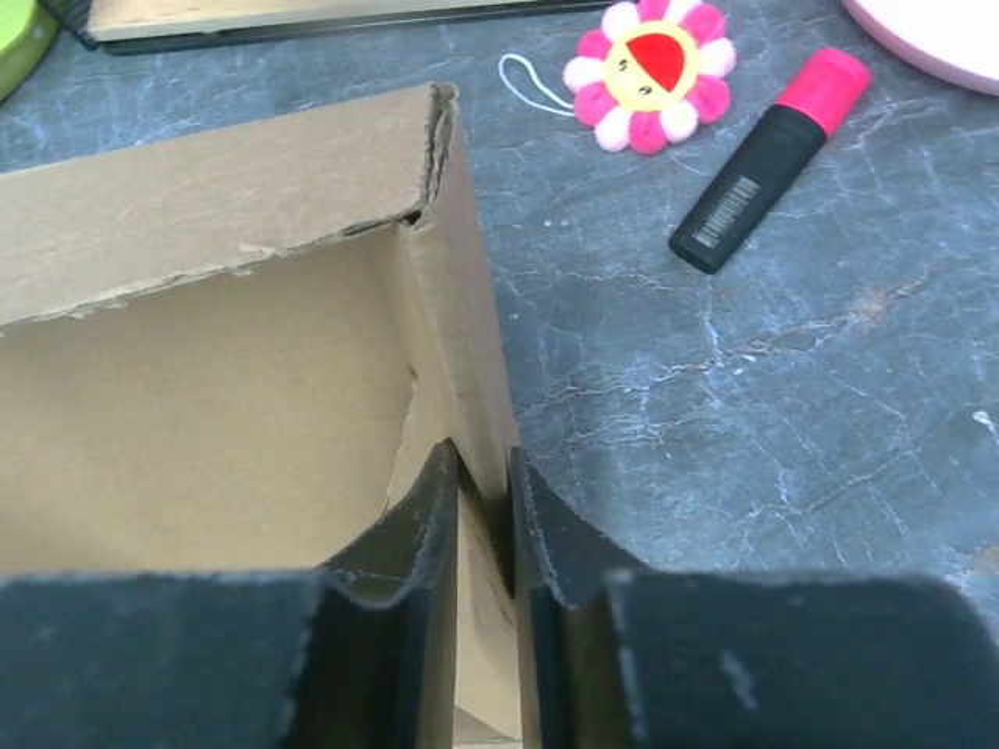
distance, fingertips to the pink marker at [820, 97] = 21.0 centimetres
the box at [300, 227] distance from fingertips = 7.1 centimetres
